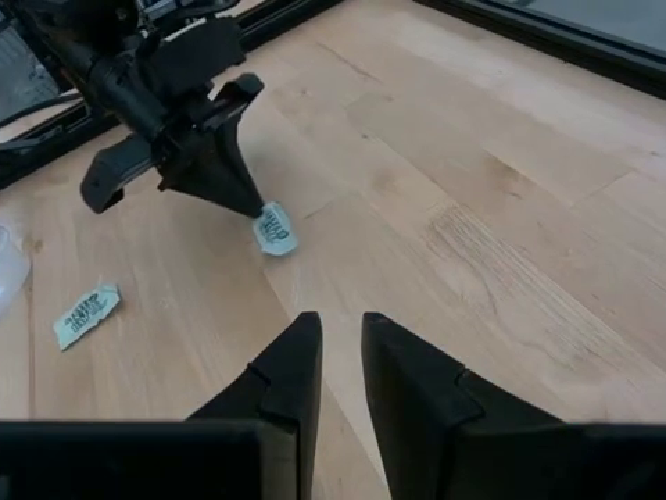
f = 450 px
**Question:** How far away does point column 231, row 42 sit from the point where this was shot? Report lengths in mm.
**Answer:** ~295 mm

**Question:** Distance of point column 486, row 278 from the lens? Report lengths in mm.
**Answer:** ~279 mm

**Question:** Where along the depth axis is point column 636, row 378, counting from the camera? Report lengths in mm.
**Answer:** ~226 mm

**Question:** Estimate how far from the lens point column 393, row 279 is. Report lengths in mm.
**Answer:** ~294 mm

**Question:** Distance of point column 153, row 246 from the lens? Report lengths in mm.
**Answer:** ~373 mm

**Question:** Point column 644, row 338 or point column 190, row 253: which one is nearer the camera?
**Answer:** point column 644, row 338

